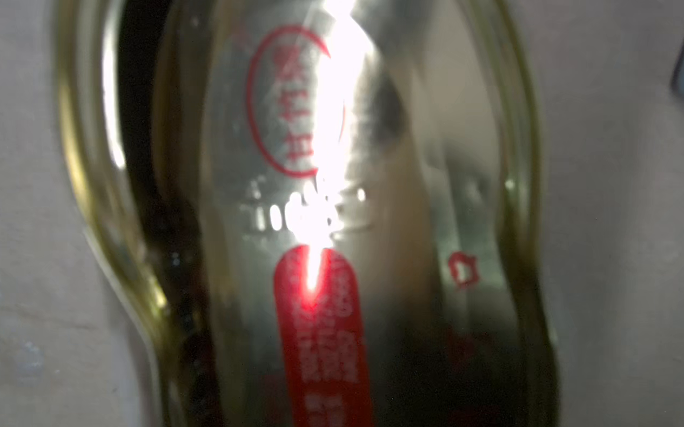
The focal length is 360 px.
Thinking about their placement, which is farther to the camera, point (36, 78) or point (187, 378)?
point (36, 78)

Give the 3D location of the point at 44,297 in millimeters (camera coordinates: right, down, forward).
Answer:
(-86, 22, 109)

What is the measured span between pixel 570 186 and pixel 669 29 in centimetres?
4.7

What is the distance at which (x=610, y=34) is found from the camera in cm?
9.5

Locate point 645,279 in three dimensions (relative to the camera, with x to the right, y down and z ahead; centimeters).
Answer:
(9.4, 1.9, 10.9)

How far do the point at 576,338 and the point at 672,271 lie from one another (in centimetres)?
3.5

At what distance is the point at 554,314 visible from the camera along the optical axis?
111 mm

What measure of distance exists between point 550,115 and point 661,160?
3.7 cm

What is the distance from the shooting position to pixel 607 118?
0.326ft

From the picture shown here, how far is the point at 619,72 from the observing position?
9.7 cm

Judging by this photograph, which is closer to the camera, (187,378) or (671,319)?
(187,378)

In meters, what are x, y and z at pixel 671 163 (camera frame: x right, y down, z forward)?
(0.096, -0.014, 0.102)

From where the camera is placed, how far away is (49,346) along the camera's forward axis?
112 mm

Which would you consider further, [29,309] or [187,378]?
[29,309]

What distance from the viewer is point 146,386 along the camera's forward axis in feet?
0.270

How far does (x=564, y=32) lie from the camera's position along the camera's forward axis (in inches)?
3.72

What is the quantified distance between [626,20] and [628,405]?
0.367 ft

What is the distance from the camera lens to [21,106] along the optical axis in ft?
0.322

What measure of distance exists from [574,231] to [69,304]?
149mm

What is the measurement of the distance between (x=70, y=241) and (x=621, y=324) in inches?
6.56

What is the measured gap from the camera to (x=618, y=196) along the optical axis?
104 mm
